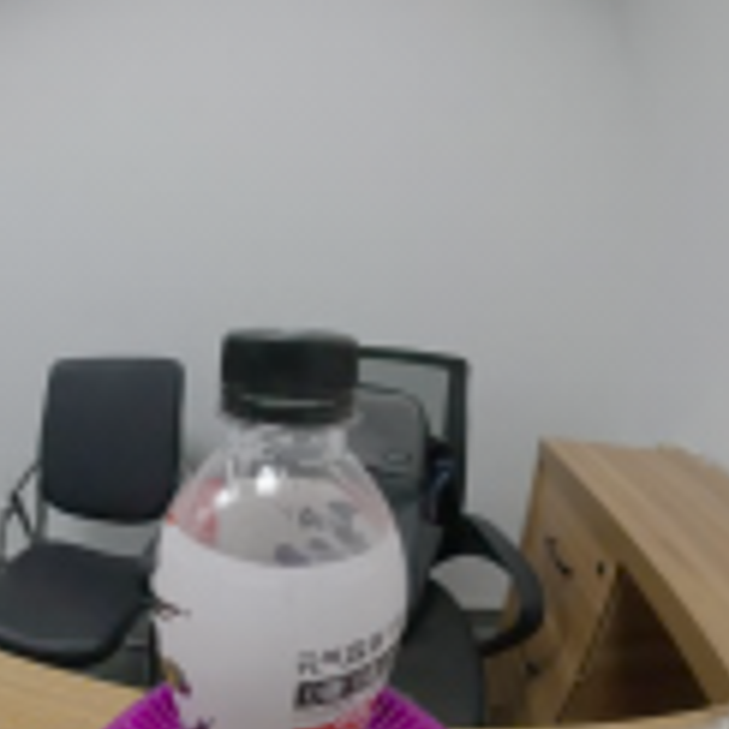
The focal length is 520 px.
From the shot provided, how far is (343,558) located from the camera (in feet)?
0.279

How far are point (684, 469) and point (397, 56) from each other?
1.225 meters

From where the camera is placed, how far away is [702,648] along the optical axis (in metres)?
0.370

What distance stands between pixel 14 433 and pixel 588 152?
1.924 m

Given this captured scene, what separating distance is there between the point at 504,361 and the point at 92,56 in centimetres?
151.2

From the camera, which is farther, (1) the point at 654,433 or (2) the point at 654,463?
(1) the point at 654,433

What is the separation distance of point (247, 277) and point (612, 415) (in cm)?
106.9

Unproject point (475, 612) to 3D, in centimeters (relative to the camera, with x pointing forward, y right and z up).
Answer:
(154.8, 38.8, -78.2)

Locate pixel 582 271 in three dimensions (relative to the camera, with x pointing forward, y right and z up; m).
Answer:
(1.337, 0.602, 0.277)

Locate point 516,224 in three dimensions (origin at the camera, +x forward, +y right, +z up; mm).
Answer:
(1322, 411, 386)

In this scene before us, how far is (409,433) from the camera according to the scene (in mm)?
854

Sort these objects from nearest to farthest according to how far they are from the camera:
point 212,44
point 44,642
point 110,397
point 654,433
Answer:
point 44,642
point 110,397
point 212,44
point 654,433

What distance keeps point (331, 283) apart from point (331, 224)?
15.7 centimetres

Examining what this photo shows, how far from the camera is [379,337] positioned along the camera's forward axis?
1357 mm

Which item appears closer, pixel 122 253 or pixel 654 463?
pixel 654 463

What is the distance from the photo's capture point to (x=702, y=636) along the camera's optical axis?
0.379 metres

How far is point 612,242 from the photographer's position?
4.347ft

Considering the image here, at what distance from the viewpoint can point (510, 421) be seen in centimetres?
138.5

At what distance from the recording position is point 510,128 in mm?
1290

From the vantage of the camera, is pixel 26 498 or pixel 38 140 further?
pixel 26 498

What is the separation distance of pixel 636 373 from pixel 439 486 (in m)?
0.846

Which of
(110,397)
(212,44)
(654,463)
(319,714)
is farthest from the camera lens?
(212,44)

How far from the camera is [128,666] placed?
3.986ft
